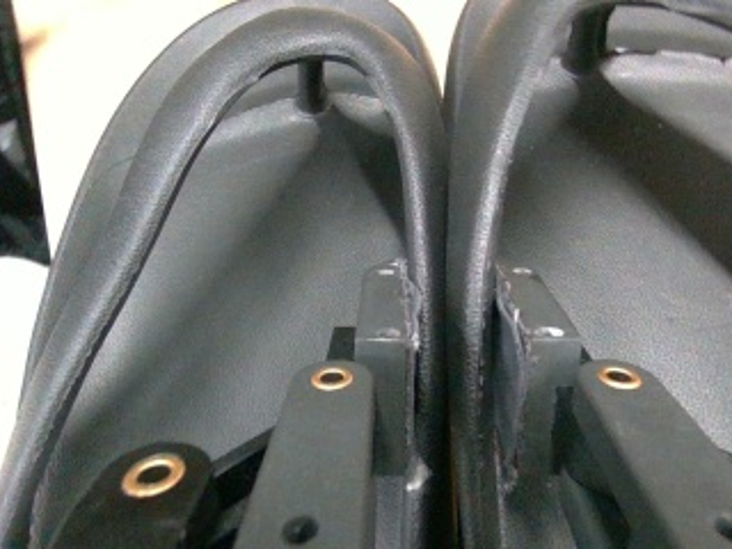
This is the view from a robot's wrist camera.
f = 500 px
> Would the point at (x=362, y=46) be more than 6.6 centimeters from the camera in this shot?
(1) Yes
(2) No
(1) Yes
> What depth does the camera see the point at (x=170, y=492) at?
(1) 5.9 centimeters
(2) 25.5 centimeters
(3) 52.9 centimeters
(4) 12.3 centimeters
(1) 5.9 centimeters
> What's the distance to the point at (x=611, y=440) from the camera position?
(1) 3.0 centimeters
(2) 6.1 centimeters
(2) 6.1 centimeters
> Find the depth of the point at (x=632, y=104).
(1) 36.9 centimeters
(2) 17.8 centimeters
(2) 17.8 centimeters
